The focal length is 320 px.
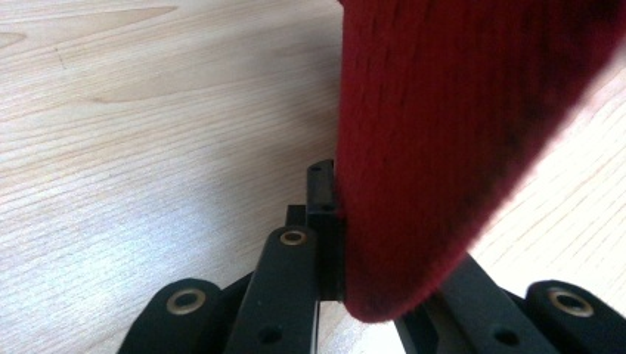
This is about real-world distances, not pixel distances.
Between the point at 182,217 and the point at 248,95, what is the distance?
0.227 feet

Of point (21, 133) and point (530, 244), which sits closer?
point (21, 133)

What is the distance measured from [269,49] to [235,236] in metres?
0.11

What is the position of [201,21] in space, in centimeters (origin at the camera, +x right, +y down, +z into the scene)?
(-6.2, -8.7, 17.8)

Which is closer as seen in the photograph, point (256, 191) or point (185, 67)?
point (256, 191)

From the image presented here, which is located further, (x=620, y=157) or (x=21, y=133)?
(x=620, y=157)

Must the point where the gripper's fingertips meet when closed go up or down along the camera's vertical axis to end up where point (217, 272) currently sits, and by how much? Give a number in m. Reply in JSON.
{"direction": "down", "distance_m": 0.033}

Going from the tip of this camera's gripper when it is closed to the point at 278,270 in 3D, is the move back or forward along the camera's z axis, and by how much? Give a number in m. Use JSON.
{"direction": "back", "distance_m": 0.047}

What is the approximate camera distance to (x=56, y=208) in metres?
0.12

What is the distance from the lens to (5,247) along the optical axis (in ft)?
0.35

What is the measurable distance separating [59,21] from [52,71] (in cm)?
3.5

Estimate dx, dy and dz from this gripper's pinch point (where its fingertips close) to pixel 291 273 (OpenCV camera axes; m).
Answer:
(-0.014, 0.017, -0.048)

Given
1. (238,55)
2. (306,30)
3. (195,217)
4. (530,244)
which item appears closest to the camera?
(195,217)

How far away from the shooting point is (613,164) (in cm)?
18.5

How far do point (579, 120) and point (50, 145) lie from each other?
0.28m

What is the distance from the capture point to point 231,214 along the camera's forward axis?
12.8 centimetres

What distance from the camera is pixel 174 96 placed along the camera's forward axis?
15.0 centimetres

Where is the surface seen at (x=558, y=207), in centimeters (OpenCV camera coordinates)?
(12.5, 1.5, 16.2)

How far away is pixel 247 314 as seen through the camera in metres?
0.05

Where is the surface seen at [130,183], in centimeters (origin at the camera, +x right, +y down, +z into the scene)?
(-7.2, 0.2, 12.6)

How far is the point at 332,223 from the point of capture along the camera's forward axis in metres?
0.08

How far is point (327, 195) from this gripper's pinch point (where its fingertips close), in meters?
0.02

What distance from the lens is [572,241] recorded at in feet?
0.50

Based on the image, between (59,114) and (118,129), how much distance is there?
0.082ft

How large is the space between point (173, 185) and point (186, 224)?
0.02 meters

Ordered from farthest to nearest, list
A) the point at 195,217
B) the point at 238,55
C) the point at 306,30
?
1. the point at 306,30
2. the point at 238,55
3. the point at 195,217

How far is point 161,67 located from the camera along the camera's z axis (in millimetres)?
157
